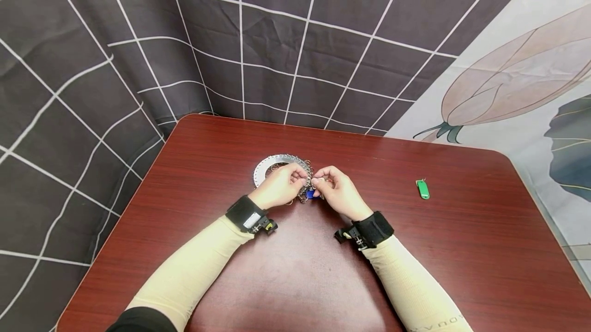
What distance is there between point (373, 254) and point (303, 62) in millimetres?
461

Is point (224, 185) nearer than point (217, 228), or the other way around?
point (217, 228)

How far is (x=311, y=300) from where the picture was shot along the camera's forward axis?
40.7 centimetres

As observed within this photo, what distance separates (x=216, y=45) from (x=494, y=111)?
67.9cm

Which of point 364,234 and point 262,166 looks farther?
point 262,166

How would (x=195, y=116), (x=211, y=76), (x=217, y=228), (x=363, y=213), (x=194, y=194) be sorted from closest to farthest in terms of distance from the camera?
(x=217, y=228) < (x=363, y=213) < (x=194, y=194) < (x=211, y=76) < (x=195, y=116)

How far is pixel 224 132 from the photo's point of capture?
627 millimetres

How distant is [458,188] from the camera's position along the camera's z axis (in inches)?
22.50

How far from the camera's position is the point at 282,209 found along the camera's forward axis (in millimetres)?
513

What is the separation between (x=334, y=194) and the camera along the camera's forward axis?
44.0 cm

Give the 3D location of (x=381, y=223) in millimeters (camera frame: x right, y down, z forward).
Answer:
(163, 118, 397)

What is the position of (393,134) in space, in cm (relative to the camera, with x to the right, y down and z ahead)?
(30.2, -10.6, 65.1)

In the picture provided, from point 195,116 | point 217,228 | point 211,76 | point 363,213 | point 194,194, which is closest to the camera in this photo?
point 217,228

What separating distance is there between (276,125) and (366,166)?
299mm

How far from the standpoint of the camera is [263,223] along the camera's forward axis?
40.8 centimetres

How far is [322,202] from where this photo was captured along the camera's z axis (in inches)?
20.85

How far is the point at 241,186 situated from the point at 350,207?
263mm

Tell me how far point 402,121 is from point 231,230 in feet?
1.756

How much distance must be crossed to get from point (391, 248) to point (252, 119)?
0.516 meters

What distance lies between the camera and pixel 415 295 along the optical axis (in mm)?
350

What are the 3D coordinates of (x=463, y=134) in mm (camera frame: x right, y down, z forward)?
(488, -101, 619)

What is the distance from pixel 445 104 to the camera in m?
0.534

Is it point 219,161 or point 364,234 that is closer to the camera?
point 364,234
